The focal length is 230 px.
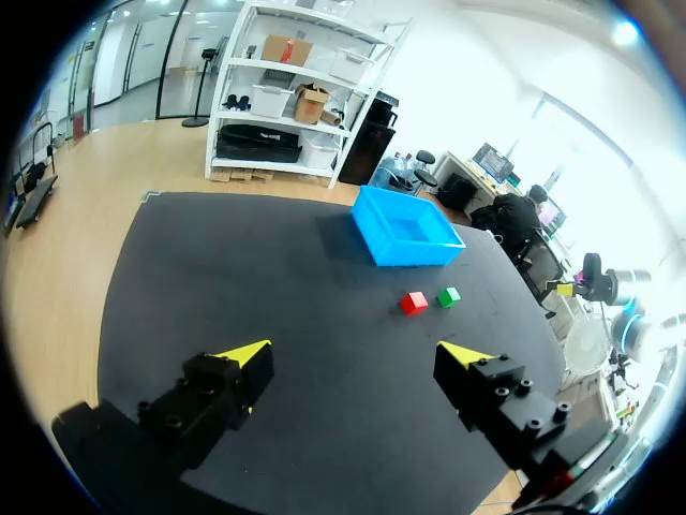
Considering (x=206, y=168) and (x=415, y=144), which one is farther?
(x=415, y=144)

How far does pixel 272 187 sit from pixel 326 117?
0.72 meters

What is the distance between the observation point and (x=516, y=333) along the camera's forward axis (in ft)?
1.55

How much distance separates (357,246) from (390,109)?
1.98 m

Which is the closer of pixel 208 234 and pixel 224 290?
pixel 224 290

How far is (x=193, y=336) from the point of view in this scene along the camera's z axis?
0.20 m

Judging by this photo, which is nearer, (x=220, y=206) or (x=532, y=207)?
(x=220, y=206)

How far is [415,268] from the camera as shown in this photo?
1.513 feet

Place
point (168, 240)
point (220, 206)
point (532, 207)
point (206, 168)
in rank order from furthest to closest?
point (532, 207), point (206, 168), point (220, 206), point (168, 240)

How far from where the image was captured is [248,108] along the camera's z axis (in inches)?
48.57

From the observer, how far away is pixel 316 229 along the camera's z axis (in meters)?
0.42

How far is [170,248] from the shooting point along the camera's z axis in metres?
0.25

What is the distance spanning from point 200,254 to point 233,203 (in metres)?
0.14

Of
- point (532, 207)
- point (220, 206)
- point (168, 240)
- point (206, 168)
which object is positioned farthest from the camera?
point (532, 207)

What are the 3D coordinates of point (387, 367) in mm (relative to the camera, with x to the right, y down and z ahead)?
(47, 144, 284)

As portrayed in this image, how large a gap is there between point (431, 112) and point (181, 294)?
2704 mm

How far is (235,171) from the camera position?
153.4cm

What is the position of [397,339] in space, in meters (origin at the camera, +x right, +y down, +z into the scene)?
(0.066, 0.116, 0.323)

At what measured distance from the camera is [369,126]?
1.73 m

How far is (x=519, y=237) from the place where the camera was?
1.61 m

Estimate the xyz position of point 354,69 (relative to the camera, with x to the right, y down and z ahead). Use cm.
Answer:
(0.8, -137.5, 116.9)

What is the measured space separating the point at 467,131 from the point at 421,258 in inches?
111.14

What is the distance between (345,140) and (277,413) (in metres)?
2.14
